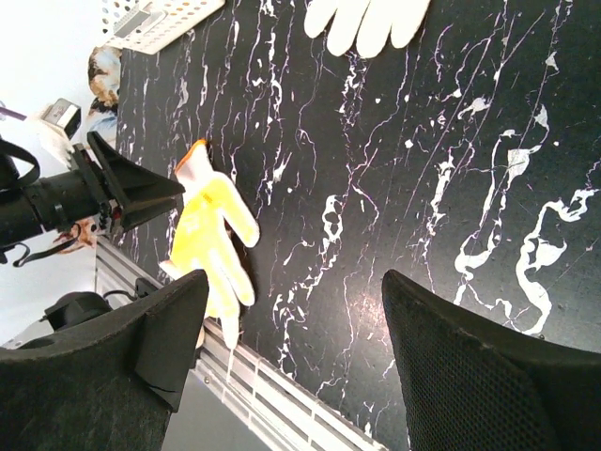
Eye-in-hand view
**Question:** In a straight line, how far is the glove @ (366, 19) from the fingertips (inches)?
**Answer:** roughly 10.2 in

